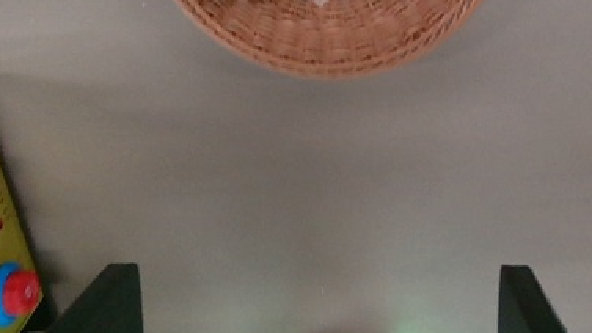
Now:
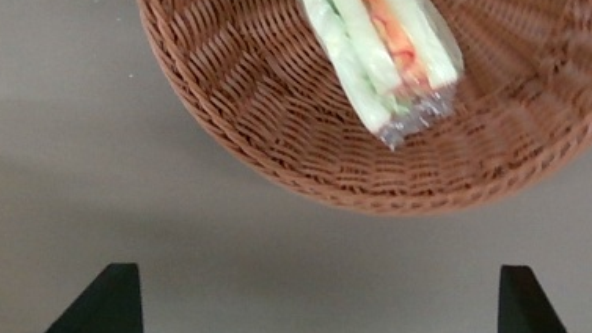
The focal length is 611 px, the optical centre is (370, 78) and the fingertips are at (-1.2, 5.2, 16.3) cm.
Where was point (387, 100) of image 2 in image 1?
out of view
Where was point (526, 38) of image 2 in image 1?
out of view
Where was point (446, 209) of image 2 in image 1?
[382, 68]
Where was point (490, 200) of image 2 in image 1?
[412, 57]
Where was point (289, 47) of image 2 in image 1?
out of view
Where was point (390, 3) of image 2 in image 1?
out of view
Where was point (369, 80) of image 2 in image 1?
out of view
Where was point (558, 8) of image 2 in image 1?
out of view
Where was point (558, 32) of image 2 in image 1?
out of view
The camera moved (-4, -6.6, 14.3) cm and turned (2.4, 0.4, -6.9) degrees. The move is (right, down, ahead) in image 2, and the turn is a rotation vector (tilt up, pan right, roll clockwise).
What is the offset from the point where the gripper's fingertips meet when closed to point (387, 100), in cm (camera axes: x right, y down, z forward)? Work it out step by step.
Same point in image 1: out of view, so can't triangulate
Estimated depth ≈ 27.0 cm
Right of the camera = (x − centre x) × depth / focal length = (387 − 370) × 27.0 / 611 = 0.8 cm
Down from the camera = (y − centre y) × depth / focal length = (100 − 78) × 27.0 / 611 = 1.0 cm
From the fingertips = (right, down, depth) − fingertips = (0.8, 1.0, 27.0) − (-1.2, 5.2, 16.3) = (2.0, -4.2, 10.7) cm
If I closed now, would that point be between the fingertips? no
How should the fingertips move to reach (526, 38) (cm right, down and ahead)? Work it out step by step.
Same point in image 1: out of view, so can't triangulate
Estimated depth ≈ 37.6 cm
Right of the camera = (x − centre x) × depth / focal length = (526 − 370) × 37.6 / 611 = 9.6 cm
Down from the camera = (y − centre y) × depth / focal length = (38 − 78) × 37.6 / 611 = -2.5 cm
From the fingertips = (right, down, depth) − fingertips = (9.6, -2.5, 37.6) − (-1.2, 5.2, 16.3) = (10.8, -7.7, 21.3) cm
If I closed now, would that point be between the fingertips? no
